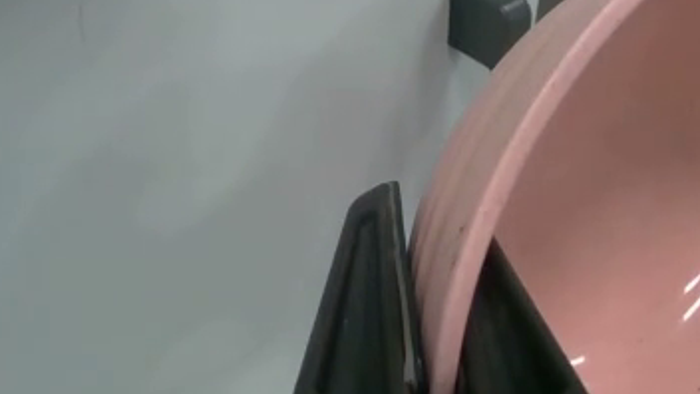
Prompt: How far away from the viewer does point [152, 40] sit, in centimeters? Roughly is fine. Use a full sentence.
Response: From the lens, point [152, 40] is about 14 cm away.

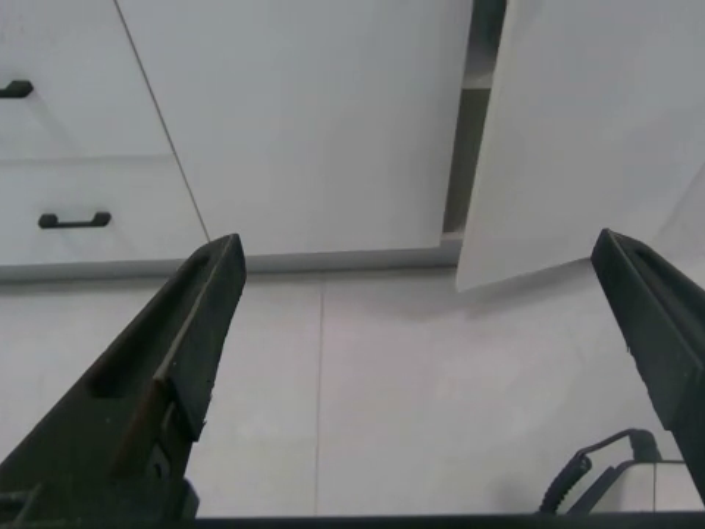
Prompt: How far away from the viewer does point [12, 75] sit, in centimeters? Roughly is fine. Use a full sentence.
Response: From the lens, point [12, 75] is about 60 cm away.

